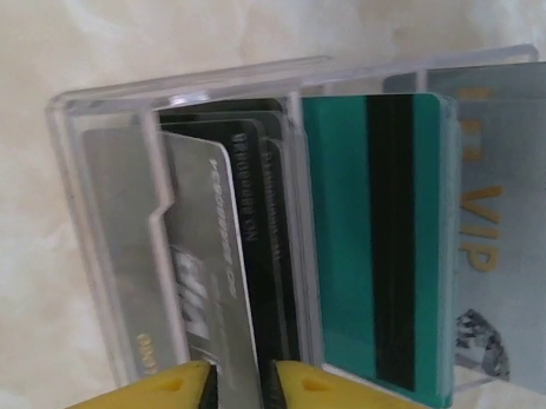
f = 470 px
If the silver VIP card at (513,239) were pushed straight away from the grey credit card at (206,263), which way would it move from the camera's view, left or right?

Right.

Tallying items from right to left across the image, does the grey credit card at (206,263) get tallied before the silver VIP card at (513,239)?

No.

